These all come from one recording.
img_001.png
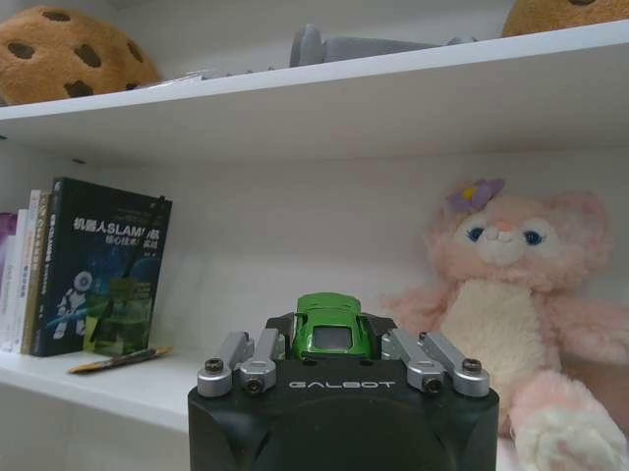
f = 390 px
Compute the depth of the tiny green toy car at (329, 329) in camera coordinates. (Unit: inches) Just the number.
7.2

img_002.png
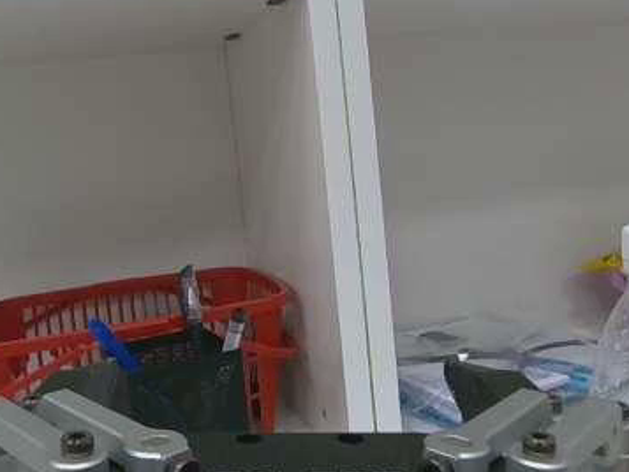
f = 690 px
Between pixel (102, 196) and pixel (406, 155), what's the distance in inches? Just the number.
12.2

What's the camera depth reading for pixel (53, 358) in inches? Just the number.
17.8

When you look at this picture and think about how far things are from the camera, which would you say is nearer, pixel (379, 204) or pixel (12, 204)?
pixel (379, 204)

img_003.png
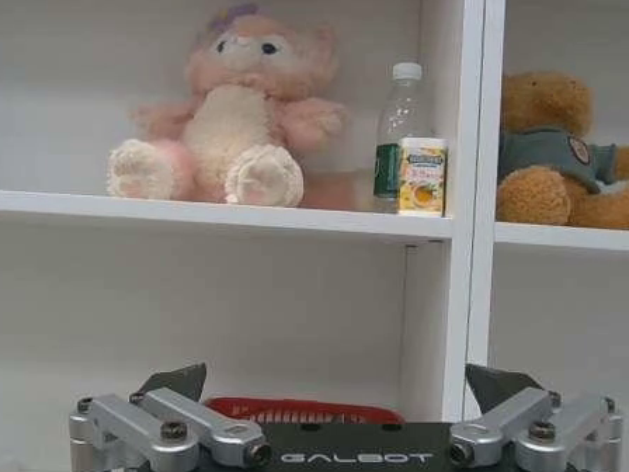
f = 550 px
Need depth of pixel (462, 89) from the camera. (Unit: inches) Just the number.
19.7

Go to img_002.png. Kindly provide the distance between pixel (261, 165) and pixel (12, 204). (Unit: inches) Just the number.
9.0

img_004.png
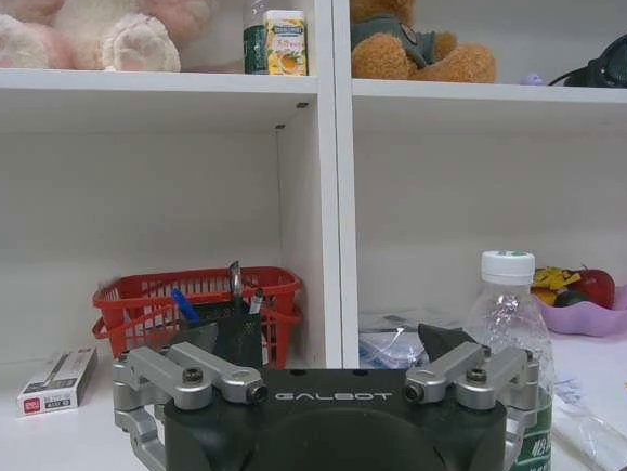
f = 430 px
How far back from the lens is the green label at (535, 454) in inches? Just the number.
10.3

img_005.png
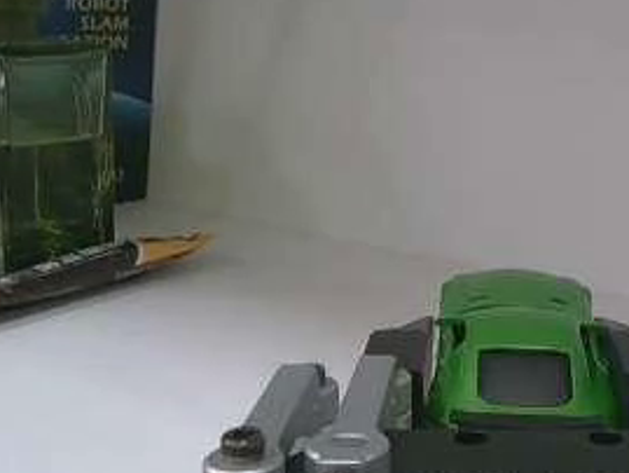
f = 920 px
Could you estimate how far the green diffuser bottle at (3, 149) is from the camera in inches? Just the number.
13.6

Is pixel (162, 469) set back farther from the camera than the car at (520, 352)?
yes

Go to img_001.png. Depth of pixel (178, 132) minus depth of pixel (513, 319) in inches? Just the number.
5.7

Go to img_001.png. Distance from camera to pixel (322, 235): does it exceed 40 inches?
no

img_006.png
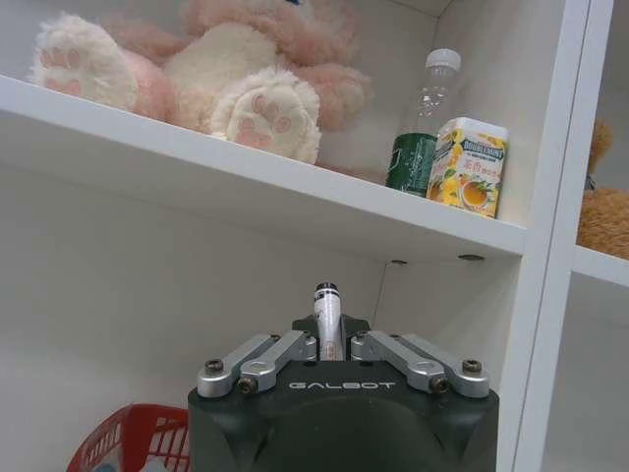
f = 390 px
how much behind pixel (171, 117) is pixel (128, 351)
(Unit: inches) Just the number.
4.5

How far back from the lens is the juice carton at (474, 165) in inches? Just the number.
10.9

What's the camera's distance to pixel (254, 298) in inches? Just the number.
17.5

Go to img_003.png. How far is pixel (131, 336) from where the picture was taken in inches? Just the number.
28.4

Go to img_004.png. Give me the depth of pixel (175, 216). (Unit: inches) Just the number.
25.0

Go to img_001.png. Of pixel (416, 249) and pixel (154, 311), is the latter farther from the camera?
yes

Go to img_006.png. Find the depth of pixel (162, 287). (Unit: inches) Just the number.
16.8

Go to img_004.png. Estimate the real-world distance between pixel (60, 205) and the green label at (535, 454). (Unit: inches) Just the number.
24.5

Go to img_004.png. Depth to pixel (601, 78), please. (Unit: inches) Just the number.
24.9

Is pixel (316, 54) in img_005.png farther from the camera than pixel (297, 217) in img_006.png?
yes

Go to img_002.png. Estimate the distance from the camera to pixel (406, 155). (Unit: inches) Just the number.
28.5

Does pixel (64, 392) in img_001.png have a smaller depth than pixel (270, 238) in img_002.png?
yes

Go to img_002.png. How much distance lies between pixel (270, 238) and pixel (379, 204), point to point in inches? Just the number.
6.1

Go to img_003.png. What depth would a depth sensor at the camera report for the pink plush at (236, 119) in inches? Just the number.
23.7

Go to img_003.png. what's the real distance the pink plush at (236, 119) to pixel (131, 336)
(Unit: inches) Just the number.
12.8

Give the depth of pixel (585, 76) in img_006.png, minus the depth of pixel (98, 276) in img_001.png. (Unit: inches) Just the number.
-13.1

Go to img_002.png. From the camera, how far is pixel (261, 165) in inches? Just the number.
23.0

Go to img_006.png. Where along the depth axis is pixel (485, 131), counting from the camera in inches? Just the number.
11.1

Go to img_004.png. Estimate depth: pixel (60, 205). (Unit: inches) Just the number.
23.3

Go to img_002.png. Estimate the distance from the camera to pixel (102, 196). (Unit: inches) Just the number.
24.5

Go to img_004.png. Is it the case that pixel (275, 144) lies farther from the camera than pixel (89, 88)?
yes

